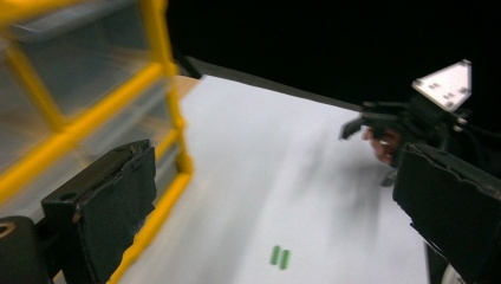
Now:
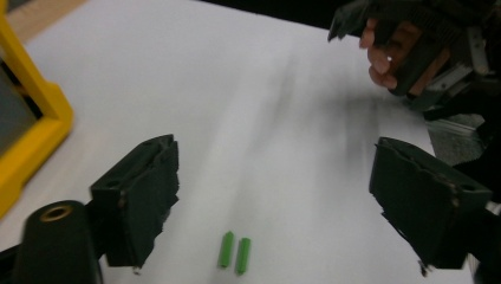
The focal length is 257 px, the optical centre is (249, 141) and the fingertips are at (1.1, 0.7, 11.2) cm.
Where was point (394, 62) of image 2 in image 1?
[389, 146]
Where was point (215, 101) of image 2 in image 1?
[272, 164]
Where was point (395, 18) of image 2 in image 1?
[381, 126]
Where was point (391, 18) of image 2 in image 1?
[379, 126]
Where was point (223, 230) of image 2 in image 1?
[273, 244]
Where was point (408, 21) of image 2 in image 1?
[390, 129]
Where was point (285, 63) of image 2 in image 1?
[318, 137]
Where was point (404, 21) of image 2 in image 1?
[388, 128]
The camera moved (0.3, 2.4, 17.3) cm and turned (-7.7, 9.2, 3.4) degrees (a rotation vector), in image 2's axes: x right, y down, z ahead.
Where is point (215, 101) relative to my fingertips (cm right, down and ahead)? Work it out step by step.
In image 1: (272, 164)
Lens distortion: small
Corrected for the turn = (272, 164) rotated by (7.7, -9.2, -3.4) degrees = (231, 129)
Shift in y = 129 - 101 = 28 px
Pixels from centre = 129 - 141 = -12 px
Depth = (focal length * move down - pixels from centre * move ahead) / shift = (257 * 2.4 - (-12) * 17.3) / 28 = (616.8 - (-207.6)) / 28 = 824.4 / 28 = 29.4 cm
Right of the camera = (x - centre x) * depth / focal length = (215 - 249) * 29.4 / 257 = -3.9 cm
Down from the camera = (y - centre y) * depth / focal length = (101 - 141) * 29.4 / 257 = -4.6 cm
From the fingertips = (right, down, depth) - fingertips = (-3.9, -4.6, 29.4) - (1.1, 0.7, 11.2) = (-5.0, -5.3, 18.2) cm
Between the fingers? no
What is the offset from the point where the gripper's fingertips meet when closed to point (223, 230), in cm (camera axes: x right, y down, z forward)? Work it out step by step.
In image 1: (273, 244)
Lens distortion: small
Corrected for the turn = (273, 244) rotated by (7.7, -9.2, -3.4) degrees = (236, 205)
Shift in y = 205 - 230 = -25 px
Pixels from centre = 205 - 141 = 64 px
Depth = (focal length * move down - pixels from centre * move ahead) / shift = (257 * 2.4 - 64 * 17.3) / (-25) = (616.8 - 1107.2) / (-25) = -490.4 / (-25) = 19.6 cm
Right of the camera = (x - centre x) * depth / focal length = (223 - 249) * 19.6 / 257 = -2.0 cm
Down from the camera = (y - centre y) * depth / focal length = (230 - 141) * 19.6 / 257 = 6.8 cm
From the fingertips = (right, down, depth) - fingertips = (-2.0, 6.8, 19.6) - (1.1, 0.7, 11.2) = (-3.1, 6.1, 8.4) cm
Between the fingers? no
